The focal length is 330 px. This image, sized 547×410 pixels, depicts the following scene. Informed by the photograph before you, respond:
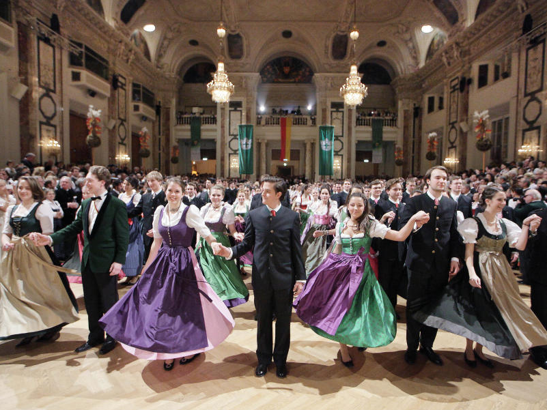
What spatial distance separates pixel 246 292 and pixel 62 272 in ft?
6.80

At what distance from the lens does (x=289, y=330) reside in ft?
9.11

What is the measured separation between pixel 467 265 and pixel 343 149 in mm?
17253

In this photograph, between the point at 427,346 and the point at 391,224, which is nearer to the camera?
the point at 427,346

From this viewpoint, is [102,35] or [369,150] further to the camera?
[369,150]

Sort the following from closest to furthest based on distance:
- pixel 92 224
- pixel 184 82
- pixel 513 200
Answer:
pixel 92 224
pixel 513 200
pixel 184 82

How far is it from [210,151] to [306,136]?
829cm

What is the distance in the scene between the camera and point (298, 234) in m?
2.72

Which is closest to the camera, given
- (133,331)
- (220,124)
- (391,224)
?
(133,331)

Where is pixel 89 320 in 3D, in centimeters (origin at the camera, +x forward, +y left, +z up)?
(331, 184, -116)

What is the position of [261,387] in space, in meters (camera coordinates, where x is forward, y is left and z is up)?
(2.72, 0.10, -1.51)

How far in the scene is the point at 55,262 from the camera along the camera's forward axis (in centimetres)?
345

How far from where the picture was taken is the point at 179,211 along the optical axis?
9.75 feet

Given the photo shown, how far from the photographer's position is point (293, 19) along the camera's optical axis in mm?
17755

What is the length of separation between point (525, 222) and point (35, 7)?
1283cm

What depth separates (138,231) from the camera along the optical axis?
5.43 meters

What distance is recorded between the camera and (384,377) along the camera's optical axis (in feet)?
9.40

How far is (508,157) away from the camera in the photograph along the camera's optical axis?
1173 centimetres

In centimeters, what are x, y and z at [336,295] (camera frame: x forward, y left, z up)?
(290, -56, -80)

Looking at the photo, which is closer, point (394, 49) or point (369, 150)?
point (394, 49)

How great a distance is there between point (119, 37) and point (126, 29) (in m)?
1.29

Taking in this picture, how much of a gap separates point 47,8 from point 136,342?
11952mm

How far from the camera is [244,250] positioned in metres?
2.77
